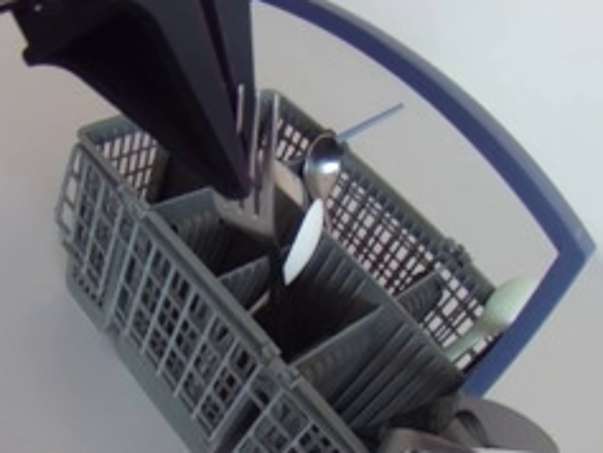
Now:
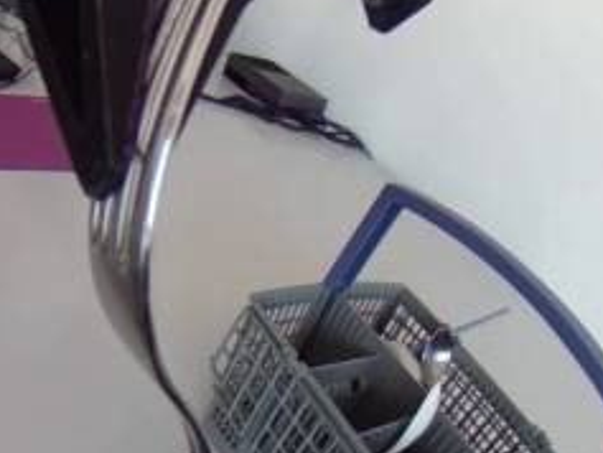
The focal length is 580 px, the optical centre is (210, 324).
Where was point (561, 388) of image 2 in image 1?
[481, 191]
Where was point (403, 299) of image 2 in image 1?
[278, 106]
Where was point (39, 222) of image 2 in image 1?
out of view
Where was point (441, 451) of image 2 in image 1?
[335, 282]
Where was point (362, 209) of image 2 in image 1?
hidden
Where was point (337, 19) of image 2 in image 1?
out of view
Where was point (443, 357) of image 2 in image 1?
[331, 168]
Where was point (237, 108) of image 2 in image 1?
out of view
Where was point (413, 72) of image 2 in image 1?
out of view
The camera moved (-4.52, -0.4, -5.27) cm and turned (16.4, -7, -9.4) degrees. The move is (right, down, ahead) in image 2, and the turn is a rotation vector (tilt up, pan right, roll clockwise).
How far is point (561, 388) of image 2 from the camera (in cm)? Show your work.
In image 1: (481, 191)
Lens distortion: too large to triangulate
Depth by eye ≈ 62.9 cm
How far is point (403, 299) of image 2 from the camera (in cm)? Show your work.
In image 1: (278, 106)
Lens distortion: too large to triangulate
Depth by eye ≈ 42.2 cm
